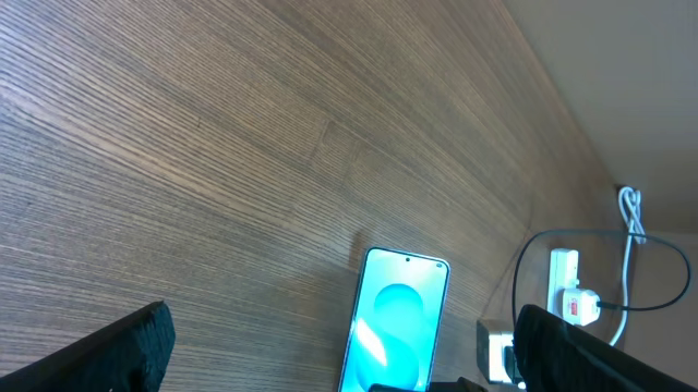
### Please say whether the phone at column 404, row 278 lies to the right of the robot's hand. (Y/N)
Y.

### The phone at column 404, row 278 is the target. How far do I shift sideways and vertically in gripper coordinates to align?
Shift 4.4 centimetres right and 11.1 centimetres down.

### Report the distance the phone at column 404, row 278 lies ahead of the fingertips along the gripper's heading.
15.6 centimetres or so.

